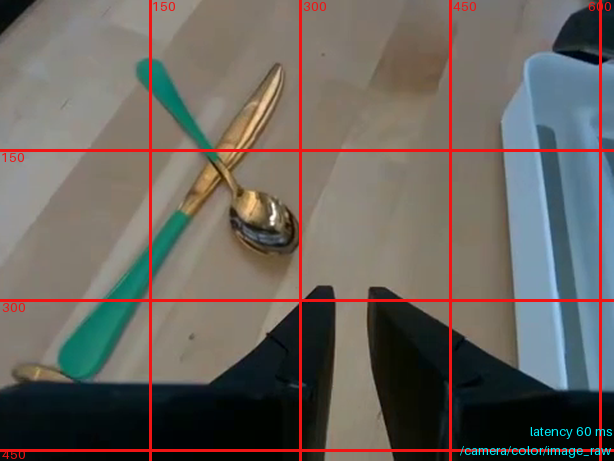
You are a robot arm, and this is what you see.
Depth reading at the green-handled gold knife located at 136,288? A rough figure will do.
22 cm, roughly.
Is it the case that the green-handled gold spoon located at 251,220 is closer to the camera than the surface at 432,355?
no
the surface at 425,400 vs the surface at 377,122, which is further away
It's the surface at 377,122.
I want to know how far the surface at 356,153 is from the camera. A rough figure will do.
About 27 cm from the camera.
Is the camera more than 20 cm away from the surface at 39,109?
yes
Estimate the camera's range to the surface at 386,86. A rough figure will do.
30 cm.
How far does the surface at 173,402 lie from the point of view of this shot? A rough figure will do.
It's about 3 cm away.
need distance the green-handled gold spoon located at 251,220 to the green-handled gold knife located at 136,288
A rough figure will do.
Straight line: 7 cm.
